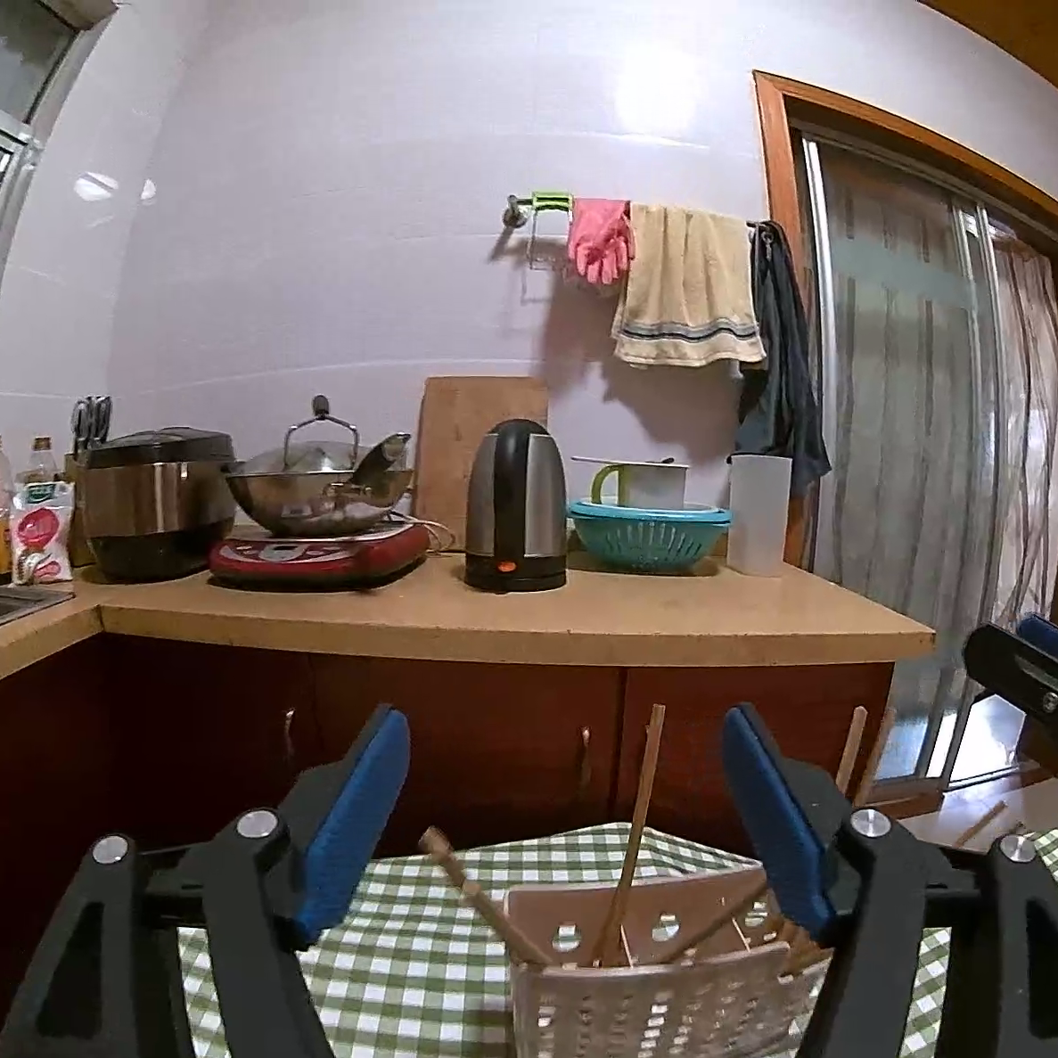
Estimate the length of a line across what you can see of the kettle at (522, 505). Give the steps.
Physical size ~ 13.5 cm
Endpoints: (468, 505), (565, 505)
Size in the image = 565 - 468 = 97 px
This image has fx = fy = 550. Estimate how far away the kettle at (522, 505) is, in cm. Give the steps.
Distance from the camera = focal length * physical size / size in the image = 550 * 13.5 / 97 = 76.5 cm
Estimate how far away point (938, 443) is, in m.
1.391
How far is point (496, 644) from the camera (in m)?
0.577
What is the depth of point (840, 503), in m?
1.424
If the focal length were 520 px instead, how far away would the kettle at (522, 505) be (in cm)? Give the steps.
Distance from the camera = focal length * physical size / size in the image = 520 * 13.5 / 97 = 72.4 cm
